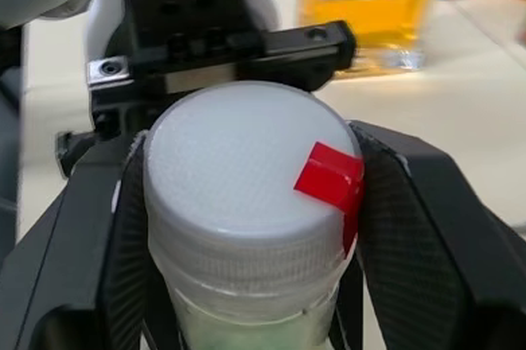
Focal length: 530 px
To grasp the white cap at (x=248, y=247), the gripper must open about 31 mm.
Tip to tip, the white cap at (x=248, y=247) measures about 46 mm.
